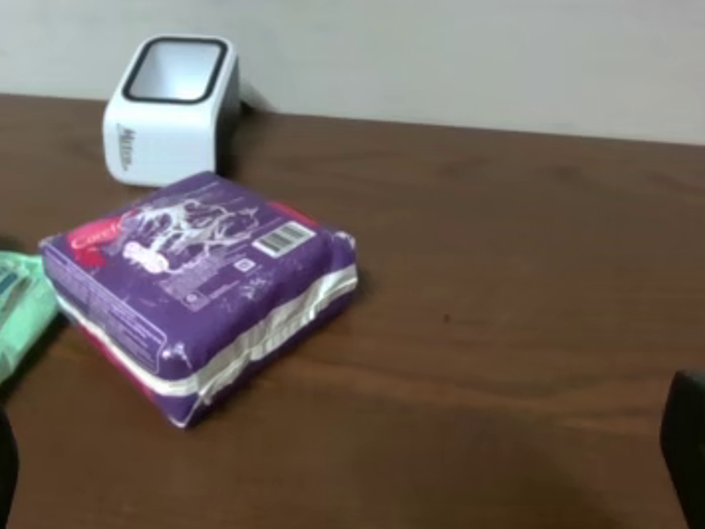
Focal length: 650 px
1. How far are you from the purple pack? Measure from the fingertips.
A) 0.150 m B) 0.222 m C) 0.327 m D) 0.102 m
B) 0.222 m
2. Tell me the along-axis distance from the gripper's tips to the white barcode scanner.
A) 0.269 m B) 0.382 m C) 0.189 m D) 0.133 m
B) 0.382 m
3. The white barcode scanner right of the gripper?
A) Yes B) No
B) No
